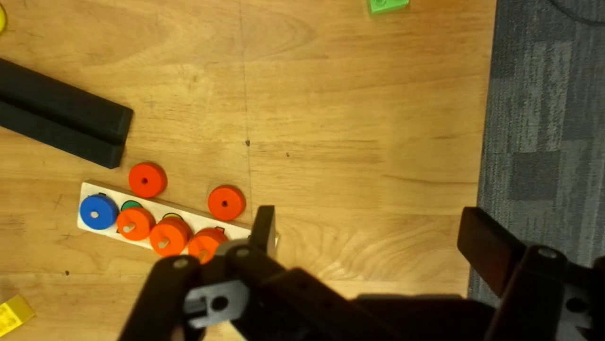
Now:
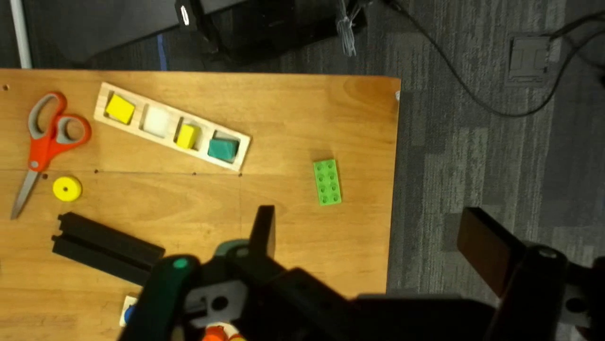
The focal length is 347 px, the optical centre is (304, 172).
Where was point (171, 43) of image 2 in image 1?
out of view
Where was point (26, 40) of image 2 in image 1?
out of view
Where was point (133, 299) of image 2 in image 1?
[94, 188]
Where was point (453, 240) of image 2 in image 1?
[524, 186]
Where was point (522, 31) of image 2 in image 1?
out of view
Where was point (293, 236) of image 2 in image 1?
[327, 79]
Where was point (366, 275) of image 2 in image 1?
[448, 144]
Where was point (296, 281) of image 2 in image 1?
on the gripper
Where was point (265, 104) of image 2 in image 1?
out of view
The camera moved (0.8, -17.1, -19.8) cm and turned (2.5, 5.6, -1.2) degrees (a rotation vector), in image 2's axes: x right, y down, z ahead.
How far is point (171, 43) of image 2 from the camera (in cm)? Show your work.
Same point in image 1: out of view, so can't triangulate
Depth ≈ 130.4 cm
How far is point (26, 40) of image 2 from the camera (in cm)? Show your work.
Same point in image 1: out of view, so can't triangulate
Depth ≈ 115.5 cm
